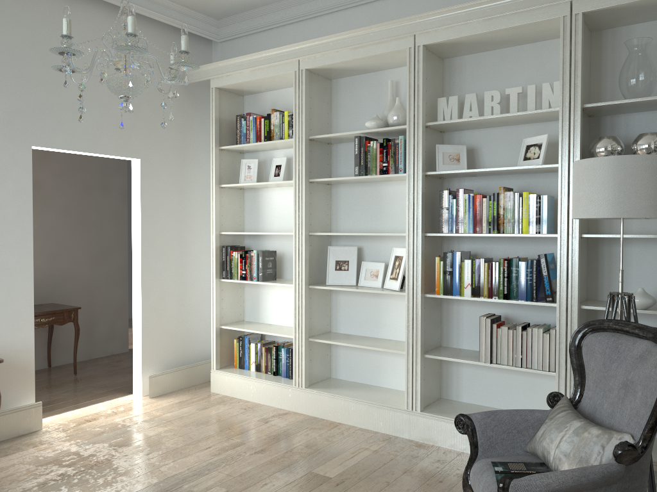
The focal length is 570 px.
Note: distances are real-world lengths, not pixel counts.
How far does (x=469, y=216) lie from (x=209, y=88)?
2951mm

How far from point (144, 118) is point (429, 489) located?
11.8ft

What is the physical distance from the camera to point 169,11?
15.8 ft

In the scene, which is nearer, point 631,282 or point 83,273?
point 631,282

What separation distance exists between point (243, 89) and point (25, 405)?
2.98m

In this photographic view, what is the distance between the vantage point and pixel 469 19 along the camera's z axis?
3.52m

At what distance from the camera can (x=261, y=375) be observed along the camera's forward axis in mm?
4753

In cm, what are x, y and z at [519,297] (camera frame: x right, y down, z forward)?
(116, 32, 347)

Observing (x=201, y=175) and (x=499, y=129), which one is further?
(x=201, y=175)

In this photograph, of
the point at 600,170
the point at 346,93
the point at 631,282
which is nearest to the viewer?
the point at 600,170

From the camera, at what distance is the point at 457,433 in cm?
364

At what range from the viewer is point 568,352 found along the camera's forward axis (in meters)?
3.24

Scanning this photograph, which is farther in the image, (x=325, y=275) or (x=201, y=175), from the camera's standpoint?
(x=201, y=175)

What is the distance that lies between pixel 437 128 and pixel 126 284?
4238 mm

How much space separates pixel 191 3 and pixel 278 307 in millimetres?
2705

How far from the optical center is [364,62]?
413 centimetres

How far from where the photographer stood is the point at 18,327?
3.96 m

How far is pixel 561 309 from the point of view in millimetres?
3270

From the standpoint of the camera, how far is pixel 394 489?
310 centimetres

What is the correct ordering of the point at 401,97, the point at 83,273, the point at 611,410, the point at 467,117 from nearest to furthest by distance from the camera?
the point at 611,410 → the point at 467,117 → the point at 401,97 → the point at 83,273

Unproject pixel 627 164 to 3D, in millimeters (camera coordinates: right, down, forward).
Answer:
(1282, -348, 2437)

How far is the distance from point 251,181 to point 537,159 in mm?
2428

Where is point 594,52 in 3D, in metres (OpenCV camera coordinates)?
(1.63, -1.18, 3.48)
